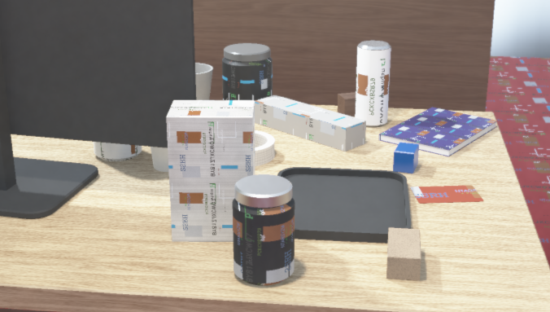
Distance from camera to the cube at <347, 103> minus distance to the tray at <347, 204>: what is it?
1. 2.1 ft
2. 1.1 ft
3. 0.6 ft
2
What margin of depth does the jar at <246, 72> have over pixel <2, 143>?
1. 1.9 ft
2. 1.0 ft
2
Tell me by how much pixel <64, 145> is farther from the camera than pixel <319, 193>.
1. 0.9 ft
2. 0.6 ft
2
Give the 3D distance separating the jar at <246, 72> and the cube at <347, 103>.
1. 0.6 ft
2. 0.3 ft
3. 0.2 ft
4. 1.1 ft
1
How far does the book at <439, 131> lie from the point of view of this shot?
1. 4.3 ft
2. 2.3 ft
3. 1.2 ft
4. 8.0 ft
1
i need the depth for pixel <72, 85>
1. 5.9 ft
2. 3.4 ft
2
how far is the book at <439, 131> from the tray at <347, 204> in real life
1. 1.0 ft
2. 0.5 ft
1
